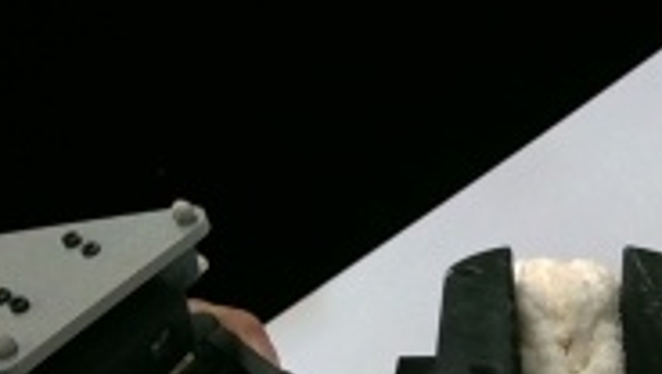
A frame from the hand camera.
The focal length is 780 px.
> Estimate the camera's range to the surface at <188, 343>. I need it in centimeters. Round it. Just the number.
25
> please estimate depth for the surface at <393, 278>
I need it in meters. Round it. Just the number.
0.50
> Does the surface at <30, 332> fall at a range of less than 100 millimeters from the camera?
no
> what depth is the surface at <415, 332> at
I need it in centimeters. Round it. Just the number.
43
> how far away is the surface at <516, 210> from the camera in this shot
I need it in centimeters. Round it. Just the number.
47
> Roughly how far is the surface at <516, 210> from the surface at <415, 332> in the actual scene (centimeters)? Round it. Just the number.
10
